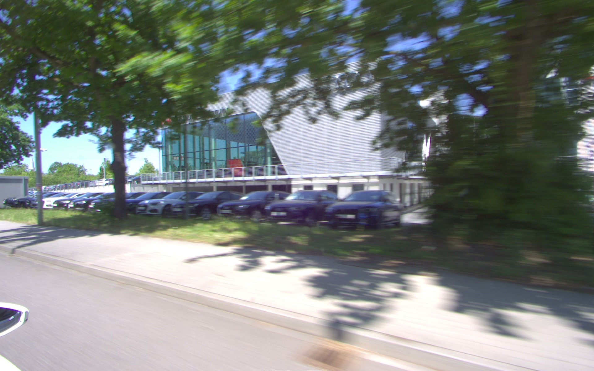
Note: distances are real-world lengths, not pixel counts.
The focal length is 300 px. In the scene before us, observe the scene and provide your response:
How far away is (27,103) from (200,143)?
5261 centimetres

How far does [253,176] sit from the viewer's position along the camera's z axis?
2997 centimetres

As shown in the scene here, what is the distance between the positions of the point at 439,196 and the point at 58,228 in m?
12.4

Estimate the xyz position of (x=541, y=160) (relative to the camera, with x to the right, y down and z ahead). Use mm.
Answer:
(3702, -446, 4597)

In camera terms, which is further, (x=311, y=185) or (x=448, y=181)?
(x=311, y=185)

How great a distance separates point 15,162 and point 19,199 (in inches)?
163

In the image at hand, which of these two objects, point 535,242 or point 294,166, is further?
point 294,166

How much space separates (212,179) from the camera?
1305 inches

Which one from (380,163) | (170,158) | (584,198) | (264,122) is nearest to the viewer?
(584,198)

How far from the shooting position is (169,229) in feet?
31.6

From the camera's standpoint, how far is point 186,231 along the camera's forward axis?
9.17 m

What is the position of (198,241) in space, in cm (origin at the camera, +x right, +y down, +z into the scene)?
(-251, 123, 772)

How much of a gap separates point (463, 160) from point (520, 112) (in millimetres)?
1557

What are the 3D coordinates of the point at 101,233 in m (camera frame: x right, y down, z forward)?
(-6.15, 1.27, 9.52)

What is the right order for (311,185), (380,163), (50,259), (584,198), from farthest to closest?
(311,185) > (380,163) > (50,259) > (584,198)

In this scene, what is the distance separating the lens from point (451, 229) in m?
6.04

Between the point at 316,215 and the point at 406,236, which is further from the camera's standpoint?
the point at 316,215

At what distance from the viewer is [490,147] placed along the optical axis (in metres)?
5.84

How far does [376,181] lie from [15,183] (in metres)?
32.6

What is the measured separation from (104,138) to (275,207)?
7096 millimetres

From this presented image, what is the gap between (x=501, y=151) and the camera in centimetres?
538

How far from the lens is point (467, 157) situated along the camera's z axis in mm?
5784

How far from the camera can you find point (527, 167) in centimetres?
512
